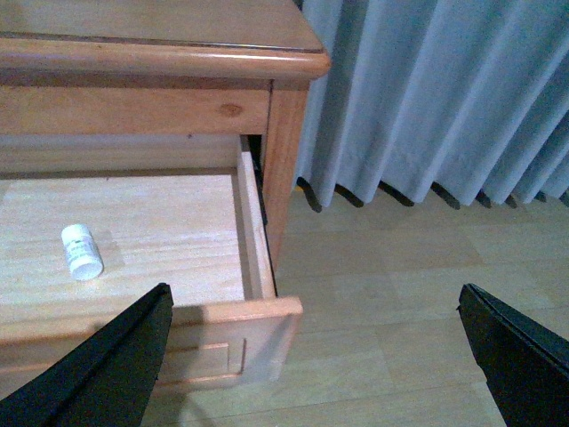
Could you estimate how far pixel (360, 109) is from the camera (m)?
0.764 meters.
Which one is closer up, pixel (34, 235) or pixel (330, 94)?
Pixel (34, 235).
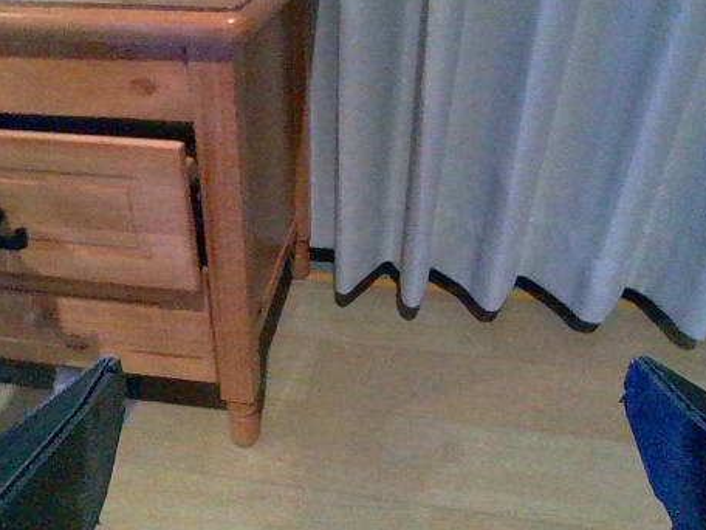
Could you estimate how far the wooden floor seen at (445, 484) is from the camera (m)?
0.729 meters.
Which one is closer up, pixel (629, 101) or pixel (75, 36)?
Pixel (75, 36).
